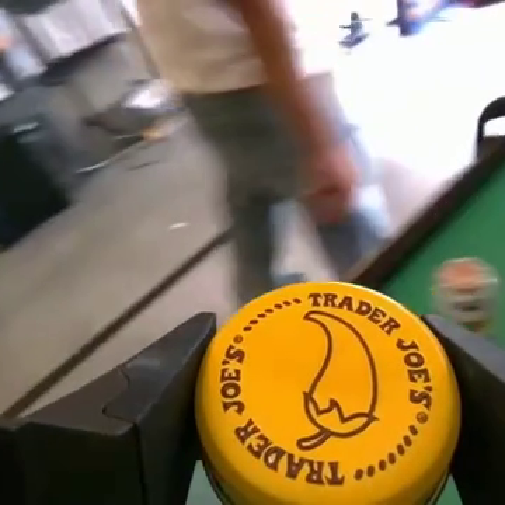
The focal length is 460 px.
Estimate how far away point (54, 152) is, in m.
2.605
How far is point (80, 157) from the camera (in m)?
2.683
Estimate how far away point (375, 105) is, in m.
2.143
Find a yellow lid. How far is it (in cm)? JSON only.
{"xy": [330, 394], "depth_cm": 7.8}
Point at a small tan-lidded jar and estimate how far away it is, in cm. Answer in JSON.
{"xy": [466, 282], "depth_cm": 32.2}
